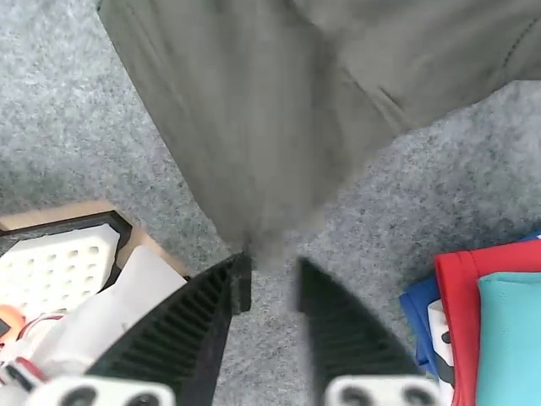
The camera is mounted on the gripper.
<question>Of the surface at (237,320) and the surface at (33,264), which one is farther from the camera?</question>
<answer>surface at (237,320)</answer>
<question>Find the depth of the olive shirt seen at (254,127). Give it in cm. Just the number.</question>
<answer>17.3</answer>
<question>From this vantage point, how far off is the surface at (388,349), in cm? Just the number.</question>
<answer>8.8</answer>
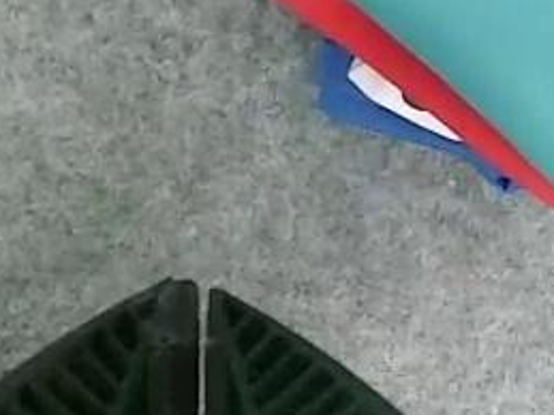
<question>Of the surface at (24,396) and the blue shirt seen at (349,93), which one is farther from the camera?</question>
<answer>blue shirt seen at (349,93)</answer>
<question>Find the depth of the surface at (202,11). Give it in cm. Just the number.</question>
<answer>22.4</answer>
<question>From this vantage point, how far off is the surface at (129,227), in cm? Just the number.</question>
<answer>24.0</answer>
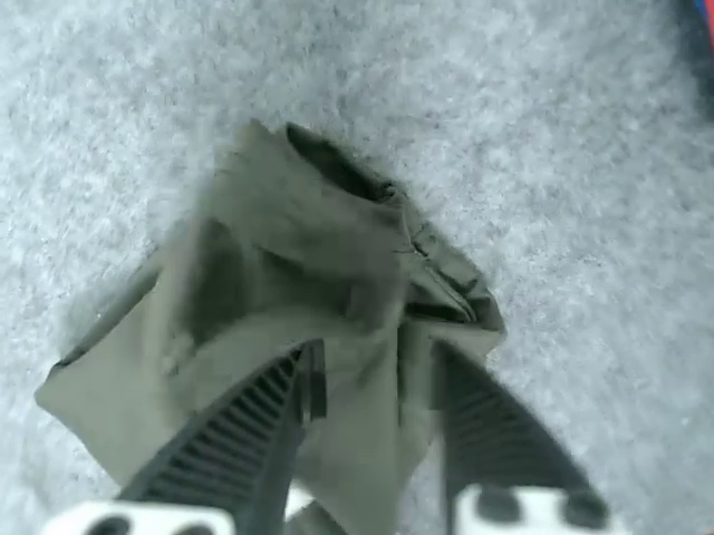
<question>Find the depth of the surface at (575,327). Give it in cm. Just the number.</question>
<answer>20.4</answer>
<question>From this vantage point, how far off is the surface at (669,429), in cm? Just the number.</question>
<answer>20.8</answer>
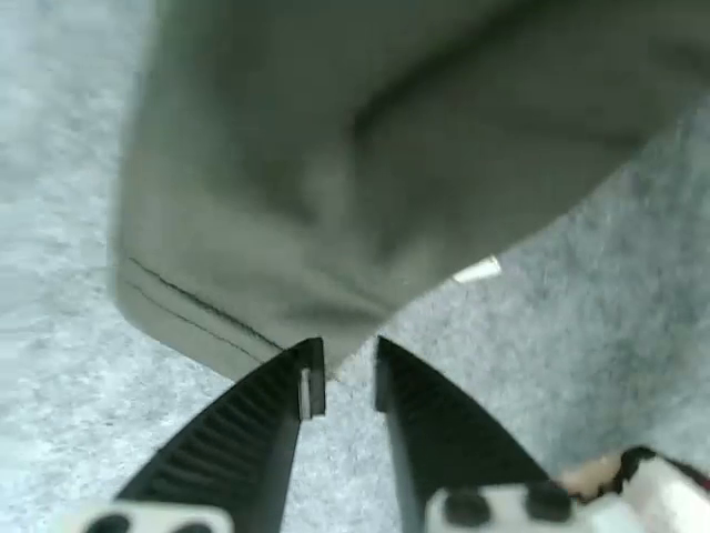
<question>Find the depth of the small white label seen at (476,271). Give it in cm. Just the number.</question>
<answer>17.5</answer>
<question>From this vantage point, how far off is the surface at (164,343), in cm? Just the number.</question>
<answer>17.6</answer>
